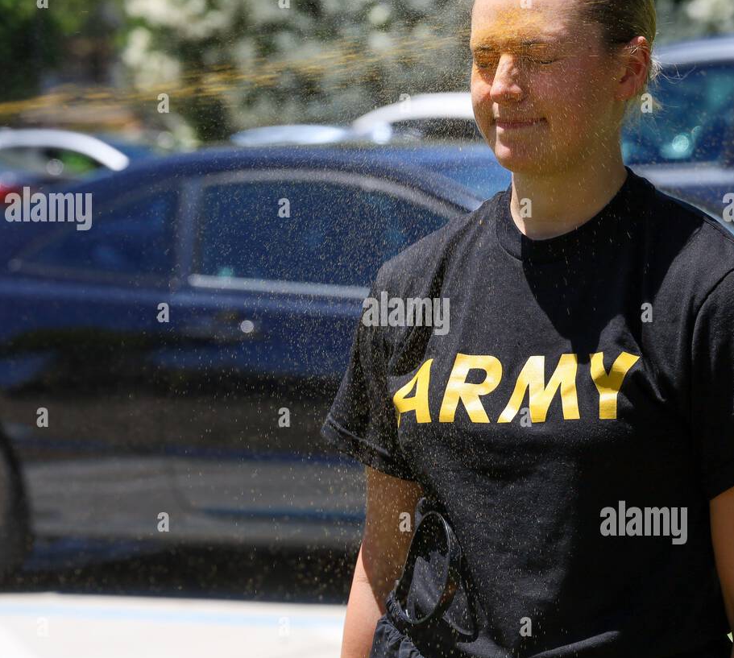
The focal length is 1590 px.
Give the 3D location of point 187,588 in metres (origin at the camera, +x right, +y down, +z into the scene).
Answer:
(-0.68, 0.98, 6.01)

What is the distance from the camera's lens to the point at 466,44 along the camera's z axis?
9.15 feet

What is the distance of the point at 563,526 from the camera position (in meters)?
1.82

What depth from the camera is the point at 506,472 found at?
6.08 ft

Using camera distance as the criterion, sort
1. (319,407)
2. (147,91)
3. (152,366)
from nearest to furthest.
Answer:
(319,407) → (147,91) → (152,366)

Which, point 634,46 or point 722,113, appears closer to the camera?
point 634,46

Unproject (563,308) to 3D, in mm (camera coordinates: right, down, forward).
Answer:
(231, -24, 1863)

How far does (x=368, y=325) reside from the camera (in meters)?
2.06

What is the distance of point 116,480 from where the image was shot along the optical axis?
530 centimetres

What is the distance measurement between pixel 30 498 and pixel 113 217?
105 cm

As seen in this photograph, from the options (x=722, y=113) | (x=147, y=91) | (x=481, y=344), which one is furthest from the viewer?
(x=722, y=113)

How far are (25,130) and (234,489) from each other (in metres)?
13.2

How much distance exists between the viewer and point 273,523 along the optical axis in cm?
431

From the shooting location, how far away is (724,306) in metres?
1.77

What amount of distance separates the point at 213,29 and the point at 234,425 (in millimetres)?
4444

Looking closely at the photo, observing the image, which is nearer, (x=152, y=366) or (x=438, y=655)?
(x=438, y=655)

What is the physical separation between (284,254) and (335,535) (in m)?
0.70

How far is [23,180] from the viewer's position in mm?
14452

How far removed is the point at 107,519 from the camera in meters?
5.45

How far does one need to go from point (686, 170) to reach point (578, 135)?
382 centimetres

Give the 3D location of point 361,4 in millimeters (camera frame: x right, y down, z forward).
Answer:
(-11, -650, 3192)

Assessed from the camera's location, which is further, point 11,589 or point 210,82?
point 11,589

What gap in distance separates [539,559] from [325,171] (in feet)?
4.93
